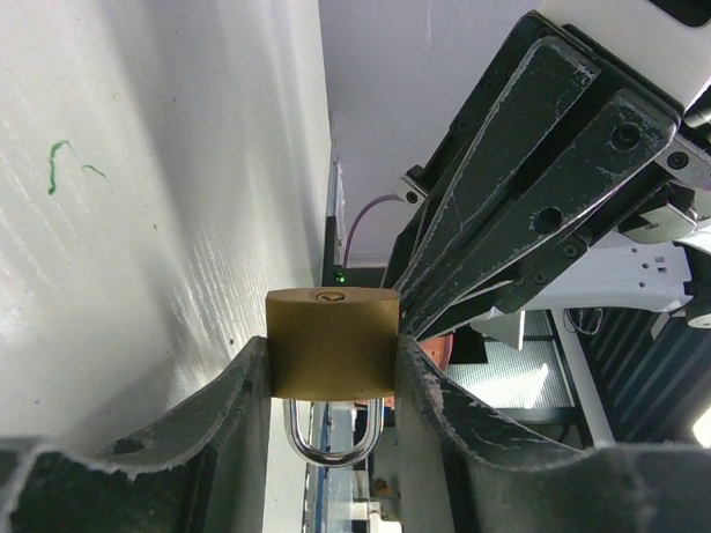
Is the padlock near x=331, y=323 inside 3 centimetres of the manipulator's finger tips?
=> yes
